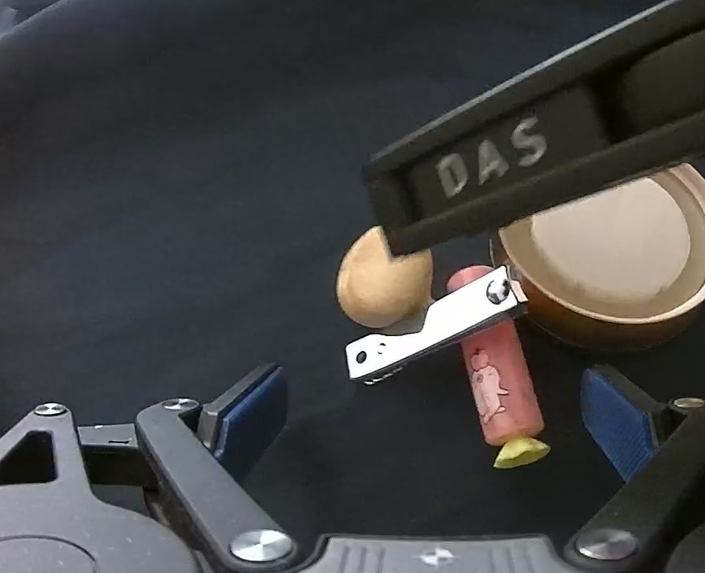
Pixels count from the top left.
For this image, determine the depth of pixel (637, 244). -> 16.4 centimetres
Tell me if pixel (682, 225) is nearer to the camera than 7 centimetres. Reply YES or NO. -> NO
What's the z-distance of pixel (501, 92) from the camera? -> 7.5 centimetres
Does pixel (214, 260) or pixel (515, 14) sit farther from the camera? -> pixel (515, 14)
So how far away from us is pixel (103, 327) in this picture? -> 19.4 centimetres
